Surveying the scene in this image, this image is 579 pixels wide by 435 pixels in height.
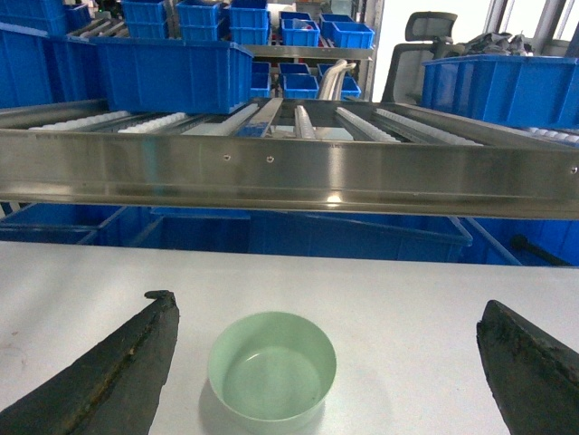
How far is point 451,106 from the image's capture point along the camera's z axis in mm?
1067

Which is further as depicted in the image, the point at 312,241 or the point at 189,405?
the point at 312,241

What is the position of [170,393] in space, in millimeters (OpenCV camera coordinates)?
(-122, 162, 346)

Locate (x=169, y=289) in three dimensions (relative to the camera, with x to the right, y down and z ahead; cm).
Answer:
(-16.9, 8.5, 47.8)

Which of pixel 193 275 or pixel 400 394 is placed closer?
pixel 400 394

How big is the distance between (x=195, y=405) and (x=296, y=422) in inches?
4.04

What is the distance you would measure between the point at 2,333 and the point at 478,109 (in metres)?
1.071

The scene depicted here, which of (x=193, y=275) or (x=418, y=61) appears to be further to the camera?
(x=418, y=61)

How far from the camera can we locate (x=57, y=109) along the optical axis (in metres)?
0.793

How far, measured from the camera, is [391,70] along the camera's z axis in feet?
6.232

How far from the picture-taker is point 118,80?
895 mm

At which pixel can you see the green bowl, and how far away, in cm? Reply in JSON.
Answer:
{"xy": [271, 376], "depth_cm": 36.8}

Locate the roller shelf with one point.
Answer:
(298, 121)

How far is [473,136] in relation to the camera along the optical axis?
0.798 metres

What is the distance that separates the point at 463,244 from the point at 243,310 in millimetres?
525

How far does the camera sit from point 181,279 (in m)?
0.495

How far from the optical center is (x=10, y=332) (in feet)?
1.332

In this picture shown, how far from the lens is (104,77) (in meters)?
0.892

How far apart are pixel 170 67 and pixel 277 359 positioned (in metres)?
0.786
